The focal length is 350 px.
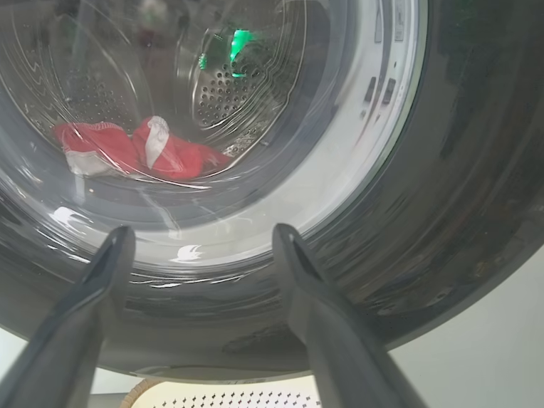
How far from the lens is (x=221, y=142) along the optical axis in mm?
356

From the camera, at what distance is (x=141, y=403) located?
1.168 feet

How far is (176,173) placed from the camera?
0.359 m

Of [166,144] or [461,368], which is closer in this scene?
[166,144]

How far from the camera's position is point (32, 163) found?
10.84 inches

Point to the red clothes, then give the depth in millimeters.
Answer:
(147, 151), 351 millimeters

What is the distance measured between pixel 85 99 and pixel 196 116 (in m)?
0.112

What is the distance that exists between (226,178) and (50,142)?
17.7 cm

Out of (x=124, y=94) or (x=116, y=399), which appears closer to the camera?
(x=124, y=94)

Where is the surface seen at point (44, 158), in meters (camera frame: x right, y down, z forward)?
(-0.211, -0.041, 0.290)

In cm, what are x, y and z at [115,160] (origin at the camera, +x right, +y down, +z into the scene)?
(-16.0, -4.4, 33.7)

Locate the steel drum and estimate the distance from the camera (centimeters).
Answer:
(232,88), 33.0 centimeters

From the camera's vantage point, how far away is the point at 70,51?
0.277 metres

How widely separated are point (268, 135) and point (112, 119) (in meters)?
0.160

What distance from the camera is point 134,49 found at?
297mm

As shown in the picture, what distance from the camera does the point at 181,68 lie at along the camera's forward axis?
31.7cm

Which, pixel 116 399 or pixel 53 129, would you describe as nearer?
pixel 53 129

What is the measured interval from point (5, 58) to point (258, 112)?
23.1 centimetres

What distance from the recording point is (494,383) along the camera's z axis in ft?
2.258
